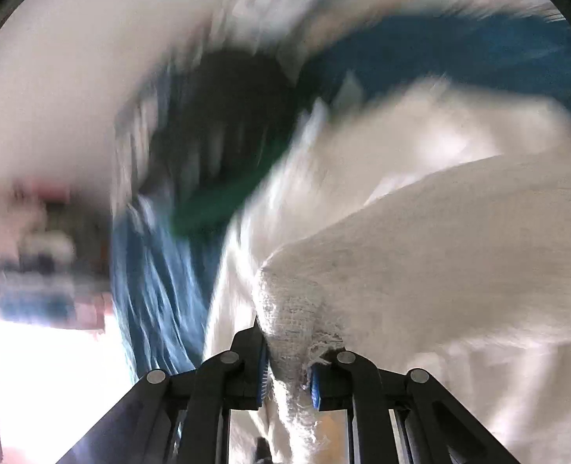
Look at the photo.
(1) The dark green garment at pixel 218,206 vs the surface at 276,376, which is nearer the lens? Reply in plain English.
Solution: The surface at 276,376, I think.
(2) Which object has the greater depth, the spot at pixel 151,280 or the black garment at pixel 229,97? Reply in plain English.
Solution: The spot at pixel 151,280 is more distant.
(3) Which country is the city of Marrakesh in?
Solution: Morocco
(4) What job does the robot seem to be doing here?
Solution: It seems to be picking up or sorting clothes from a pile.
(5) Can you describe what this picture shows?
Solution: A black two-fingered gripper is holding a bunched-up piece of cream fabric, with more cream, blue, black and green cloth blurred behind it.
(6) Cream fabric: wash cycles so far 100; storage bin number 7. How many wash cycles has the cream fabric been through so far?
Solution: The cream fabric has been through 100 wash cycles.
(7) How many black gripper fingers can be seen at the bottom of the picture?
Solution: There are two black gripper fingers.
